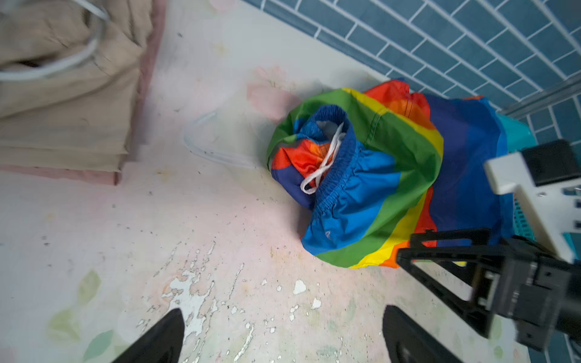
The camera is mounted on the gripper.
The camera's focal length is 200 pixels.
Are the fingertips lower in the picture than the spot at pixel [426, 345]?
no
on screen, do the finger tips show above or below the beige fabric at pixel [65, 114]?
below
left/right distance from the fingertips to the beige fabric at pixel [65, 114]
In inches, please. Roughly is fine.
left: 8
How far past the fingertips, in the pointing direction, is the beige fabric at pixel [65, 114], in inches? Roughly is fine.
6
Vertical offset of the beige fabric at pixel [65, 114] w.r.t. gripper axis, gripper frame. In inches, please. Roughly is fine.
up: 3
